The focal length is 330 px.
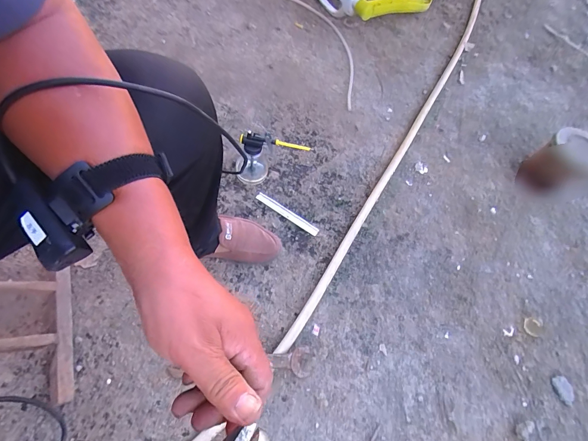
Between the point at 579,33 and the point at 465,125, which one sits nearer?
the point at 465,125

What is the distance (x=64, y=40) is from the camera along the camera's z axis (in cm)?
24.0

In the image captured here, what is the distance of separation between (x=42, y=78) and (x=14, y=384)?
2.082 feet

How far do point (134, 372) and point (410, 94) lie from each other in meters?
1.02

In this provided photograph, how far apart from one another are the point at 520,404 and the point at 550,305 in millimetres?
231

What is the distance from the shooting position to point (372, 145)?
933mm

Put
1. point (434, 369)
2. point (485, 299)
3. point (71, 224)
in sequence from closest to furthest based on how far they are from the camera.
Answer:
1. point (71, 224)
2. point (434, 369)
3. point (485, 299)

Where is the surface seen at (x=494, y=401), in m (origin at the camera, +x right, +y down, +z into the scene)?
(0.389, 0.351, 0.664)

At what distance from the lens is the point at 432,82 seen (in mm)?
1016

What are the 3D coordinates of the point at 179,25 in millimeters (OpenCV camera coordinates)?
(-407, -689, 1144)

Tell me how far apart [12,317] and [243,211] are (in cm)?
51.7

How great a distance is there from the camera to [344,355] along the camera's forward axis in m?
0.69

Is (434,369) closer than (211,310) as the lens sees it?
No

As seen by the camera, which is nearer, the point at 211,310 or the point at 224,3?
the point at 211,310

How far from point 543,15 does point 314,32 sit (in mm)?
734

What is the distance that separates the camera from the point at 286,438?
61.1 centimetres

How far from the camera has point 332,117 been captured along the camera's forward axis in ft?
3.19

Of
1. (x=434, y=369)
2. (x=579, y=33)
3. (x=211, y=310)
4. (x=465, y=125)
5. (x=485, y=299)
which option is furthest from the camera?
(x=579, y=33)

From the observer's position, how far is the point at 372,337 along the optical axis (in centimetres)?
70.6

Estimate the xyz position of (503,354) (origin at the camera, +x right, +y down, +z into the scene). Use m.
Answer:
(0.433, 0.277, 0.704)

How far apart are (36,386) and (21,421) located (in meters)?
0.05

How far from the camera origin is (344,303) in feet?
2.41

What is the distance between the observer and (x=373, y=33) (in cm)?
113.5
